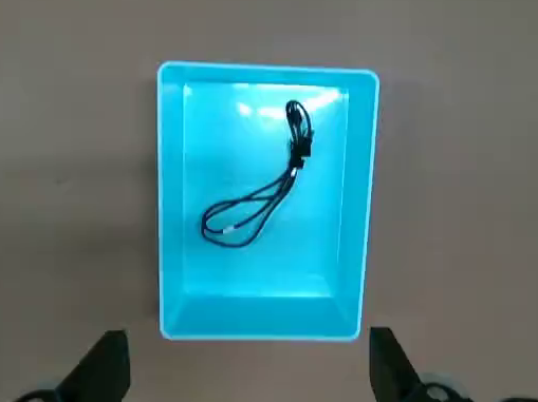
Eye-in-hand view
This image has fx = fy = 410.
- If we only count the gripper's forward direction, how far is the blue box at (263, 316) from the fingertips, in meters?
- The along-axis distance from the fingertips to the blue box at (263, 316) works out to 0.370 meters.
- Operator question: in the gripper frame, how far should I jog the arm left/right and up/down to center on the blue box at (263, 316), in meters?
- To center the blue box at (263, 316) on the tool axis, the gripper moves 0.008 meters left and 0.158 meters down.
